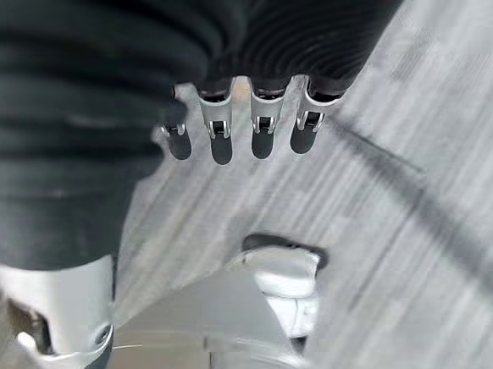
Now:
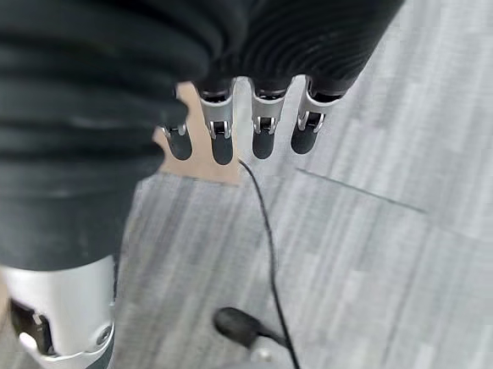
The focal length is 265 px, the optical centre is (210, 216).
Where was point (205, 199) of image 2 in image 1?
hidden
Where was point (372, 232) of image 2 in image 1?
[368, 180]
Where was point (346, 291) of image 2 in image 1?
[327, 235]
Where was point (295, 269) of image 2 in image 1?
[280, 205]
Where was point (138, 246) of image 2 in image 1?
hidden
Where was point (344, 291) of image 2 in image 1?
[325, 235]
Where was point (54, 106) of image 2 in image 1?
on the gripper
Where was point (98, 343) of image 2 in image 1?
on the gripper
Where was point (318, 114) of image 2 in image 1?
on the gripper
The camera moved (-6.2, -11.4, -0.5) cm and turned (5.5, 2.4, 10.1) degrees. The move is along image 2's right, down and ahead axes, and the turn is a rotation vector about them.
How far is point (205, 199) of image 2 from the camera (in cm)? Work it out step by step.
Match in image 1: hidden, so can't triangulate
Estimated depth ≈ 63.9 cm
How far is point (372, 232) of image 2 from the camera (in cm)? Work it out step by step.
Match in image 1: (368, 180)
Lens distortion: small
With the camera's turn undone = (368, 180) rotated by (-5.5, -2.4, -10.1) degrees = (345, 181)
Shift in y = 181 - 232 = -51 px
Pixels from centre = 181 - 216 = -35 px
Depth = (focal length * move down - pixels from centre * move ahead) / shift = (265 * (-11.4) - (-35) * (-0.5)) / (-51) = (-3021 - 17.5) / (-51) = -3038.5 / (-51) = 59.6 cm
